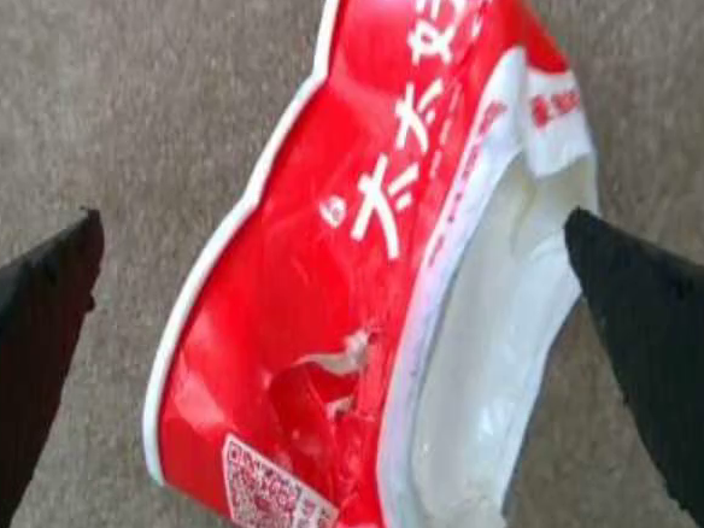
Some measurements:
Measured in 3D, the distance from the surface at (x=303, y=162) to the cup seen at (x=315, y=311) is 3.5cm.
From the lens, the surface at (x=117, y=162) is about 21.7cm away.
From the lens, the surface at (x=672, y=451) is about 9.9cm away.
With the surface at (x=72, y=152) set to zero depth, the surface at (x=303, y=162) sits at -5.2cm.
